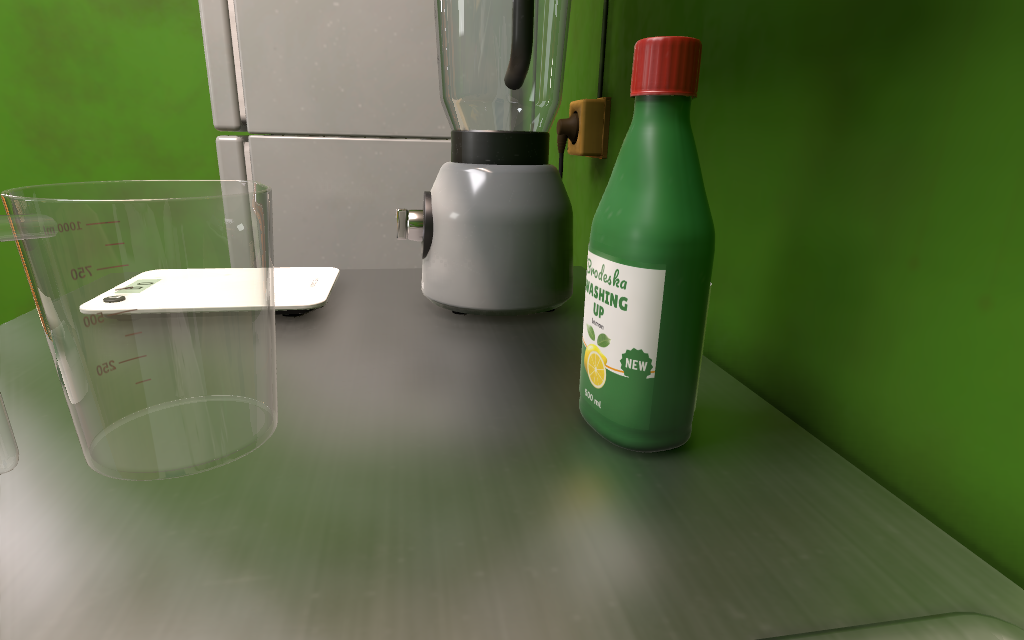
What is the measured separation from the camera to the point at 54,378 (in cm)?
42.4

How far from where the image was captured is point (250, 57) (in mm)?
1123

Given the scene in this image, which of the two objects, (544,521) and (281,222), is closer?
(544,521)

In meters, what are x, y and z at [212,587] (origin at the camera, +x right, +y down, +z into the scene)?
(-0.120, 0.108, 0.234)

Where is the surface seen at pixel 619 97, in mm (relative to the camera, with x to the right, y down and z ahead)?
(130, -270, 705)

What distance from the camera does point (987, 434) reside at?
0.876 feet

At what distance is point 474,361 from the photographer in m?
0.48

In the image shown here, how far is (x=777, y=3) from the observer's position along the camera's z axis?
406 mm

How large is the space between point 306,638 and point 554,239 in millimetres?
435

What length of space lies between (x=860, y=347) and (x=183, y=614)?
1.191 feet

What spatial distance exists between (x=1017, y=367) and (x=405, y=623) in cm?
27.9

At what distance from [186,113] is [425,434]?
1.78m

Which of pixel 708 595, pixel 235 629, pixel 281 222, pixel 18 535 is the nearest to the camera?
pixel 235 629

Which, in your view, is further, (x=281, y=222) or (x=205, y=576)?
(x=281, y=222)

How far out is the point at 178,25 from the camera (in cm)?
165.4

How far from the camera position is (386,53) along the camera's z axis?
1.16 m

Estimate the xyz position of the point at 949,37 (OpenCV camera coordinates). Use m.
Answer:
(0.211, -0.136, 0.280)

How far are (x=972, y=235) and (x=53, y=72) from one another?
2134 millimetres

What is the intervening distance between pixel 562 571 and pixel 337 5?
1186 mm

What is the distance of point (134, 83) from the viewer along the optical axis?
5.502 ft

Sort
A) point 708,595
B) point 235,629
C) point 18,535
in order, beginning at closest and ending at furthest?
point 235,629 < point 708,595 < point 18,535

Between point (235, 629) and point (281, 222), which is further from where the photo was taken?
point (281, 222)

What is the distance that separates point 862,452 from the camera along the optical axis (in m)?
0.34
